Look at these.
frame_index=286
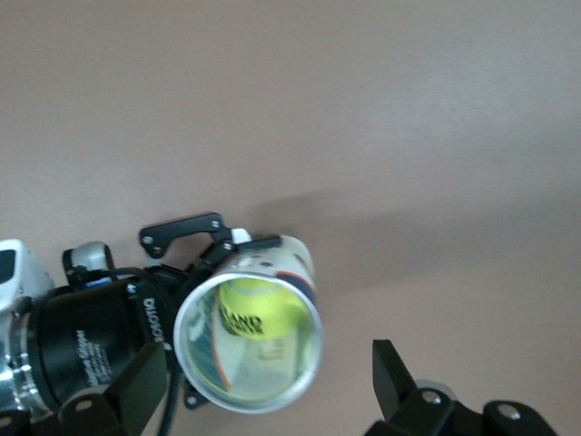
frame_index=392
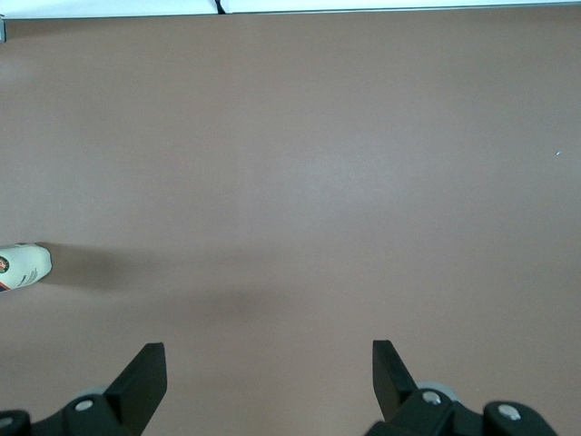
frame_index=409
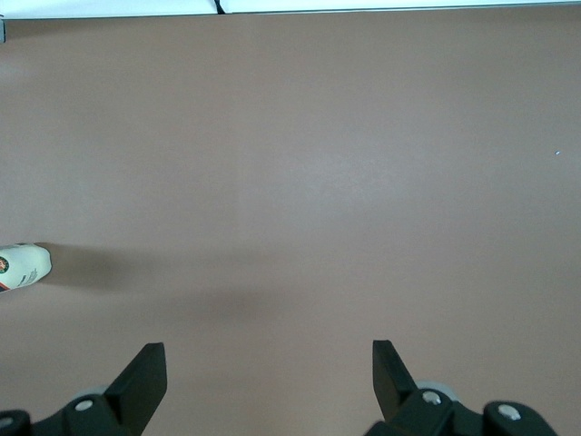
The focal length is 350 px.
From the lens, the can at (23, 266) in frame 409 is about 56.3 centimeters away.
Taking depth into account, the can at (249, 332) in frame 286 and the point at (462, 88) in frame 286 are 31.8 centimeters apart.
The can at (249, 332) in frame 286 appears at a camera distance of 23.2 centimeters.
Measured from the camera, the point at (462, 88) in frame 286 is 35.8 centimeters away.
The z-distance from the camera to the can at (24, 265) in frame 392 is 56.7 centimeters.
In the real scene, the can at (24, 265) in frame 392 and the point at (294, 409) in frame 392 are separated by 52.8 centimeters, point to point.
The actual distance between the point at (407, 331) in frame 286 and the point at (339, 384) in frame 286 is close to 10.2 centimeters.
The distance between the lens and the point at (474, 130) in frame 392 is 63.3 centimeters.
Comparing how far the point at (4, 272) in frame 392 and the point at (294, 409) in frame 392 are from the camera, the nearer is the point at (4, 272) in frame 392.
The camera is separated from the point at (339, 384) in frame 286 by 40.9 centimeters.
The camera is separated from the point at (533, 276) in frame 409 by 64.5 centimeters.
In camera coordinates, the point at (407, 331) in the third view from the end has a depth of 39.6 centimeters.
